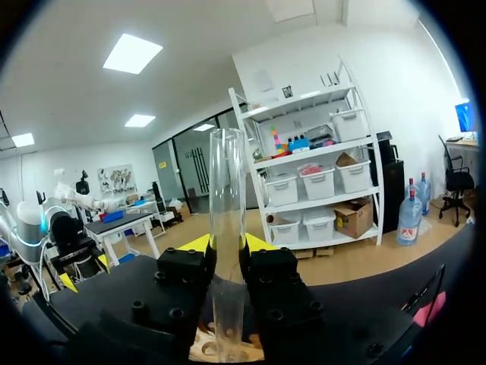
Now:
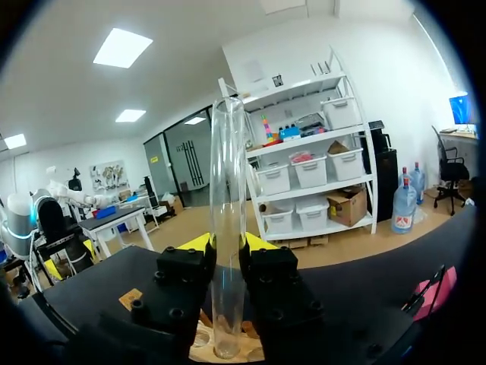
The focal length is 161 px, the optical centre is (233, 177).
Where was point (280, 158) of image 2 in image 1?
[289, 169]
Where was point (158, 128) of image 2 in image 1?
[167, 133]
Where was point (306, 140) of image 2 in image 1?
[314, 152]
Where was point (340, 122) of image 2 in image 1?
[348, 134]
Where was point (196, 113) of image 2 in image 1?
[205, 120]
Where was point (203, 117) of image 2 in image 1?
[212, 124]
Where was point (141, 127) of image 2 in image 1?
[150, 132]
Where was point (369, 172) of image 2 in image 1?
[376, 184]
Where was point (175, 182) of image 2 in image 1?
[182, 188]
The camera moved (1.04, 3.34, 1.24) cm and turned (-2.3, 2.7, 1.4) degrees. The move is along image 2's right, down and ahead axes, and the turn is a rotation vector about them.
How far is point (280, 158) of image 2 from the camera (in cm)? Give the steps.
Match in image 1: (289, 169)
Lens distortion: small
With the camera's turn undone = (289, 169) rotated by (2.3, -2.7, -1.4) degrees = (280, 161)
Disparity in y = 161 - 158 = 3 px, too small to triangulate
Depth ≈ 171.1 cm
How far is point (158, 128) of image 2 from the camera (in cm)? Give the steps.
Match in image 1: (167, 133)
Lens distortion: too large to triangulate
Depth ≈ 425.9 cm
